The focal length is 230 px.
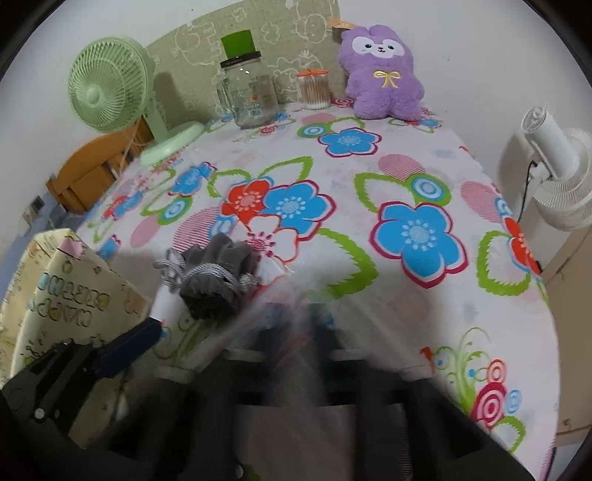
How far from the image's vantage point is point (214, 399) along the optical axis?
6.1cm

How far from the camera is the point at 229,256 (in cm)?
14.2

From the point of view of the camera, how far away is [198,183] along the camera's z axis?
273mm

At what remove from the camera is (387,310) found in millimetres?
129

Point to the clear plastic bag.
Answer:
[281, 322]

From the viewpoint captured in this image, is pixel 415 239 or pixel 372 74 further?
pixel 372 74

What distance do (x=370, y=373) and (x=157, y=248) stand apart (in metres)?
0.227

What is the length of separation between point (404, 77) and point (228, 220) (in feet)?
1.135

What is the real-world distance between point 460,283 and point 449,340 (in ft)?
0.139

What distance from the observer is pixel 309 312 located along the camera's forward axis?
14.0 cm

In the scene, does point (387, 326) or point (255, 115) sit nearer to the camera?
point (387, 326)

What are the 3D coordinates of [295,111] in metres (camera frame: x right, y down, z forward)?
(0.003, -0.274, 0.380)

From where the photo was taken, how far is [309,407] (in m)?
0.104

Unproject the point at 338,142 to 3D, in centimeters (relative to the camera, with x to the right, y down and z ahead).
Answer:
(5.7, -14.3, 26.6)

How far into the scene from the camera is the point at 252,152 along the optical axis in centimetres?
29.3

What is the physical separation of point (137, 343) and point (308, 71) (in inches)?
17.30

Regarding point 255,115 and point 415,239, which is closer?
point 415,239

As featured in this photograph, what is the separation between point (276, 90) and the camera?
414 mm
